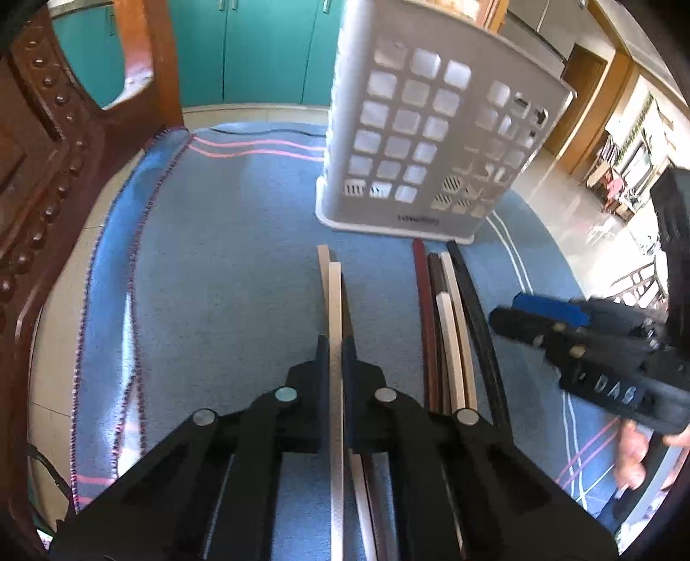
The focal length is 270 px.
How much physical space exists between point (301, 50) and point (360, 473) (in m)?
1.409

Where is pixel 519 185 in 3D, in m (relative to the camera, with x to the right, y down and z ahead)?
(1.193, -0.590, 1.307)

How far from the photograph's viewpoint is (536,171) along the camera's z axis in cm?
162.6

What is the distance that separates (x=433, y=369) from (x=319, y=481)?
8.0 cm

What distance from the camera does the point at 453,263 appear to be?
17.1cm

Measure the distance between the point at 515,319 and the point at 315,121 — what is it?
4.221 ft

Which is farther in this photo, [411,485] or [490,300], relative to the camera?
[490,300]

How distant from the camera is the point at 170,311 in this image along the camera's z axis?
111 mm

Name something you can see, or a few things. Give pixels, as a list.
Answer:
- white perforated plastic basket [427,143]

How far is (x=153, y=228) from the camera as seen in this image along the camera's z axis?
0.124 m

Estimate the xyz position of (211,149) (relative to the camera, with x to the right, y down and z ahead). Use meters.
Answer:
(-0.093, -0.098, 0.172)

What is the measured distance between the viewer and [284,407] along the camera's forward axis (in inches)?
2.83

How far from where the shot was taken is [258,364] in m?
0.114

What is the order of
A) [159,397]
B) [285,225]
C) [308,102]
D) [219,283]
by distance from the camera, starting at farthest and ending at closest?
[308,102] > [285,225] > [219,283] > [159,397]

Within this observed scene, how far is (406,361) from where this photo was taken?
13.0 cm

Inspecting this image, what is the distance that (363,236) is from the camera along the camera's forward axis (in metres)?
0.169

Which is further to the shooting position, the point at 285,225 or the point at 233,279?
the point at 285,225

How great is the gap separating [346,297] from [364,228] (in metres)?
0.052
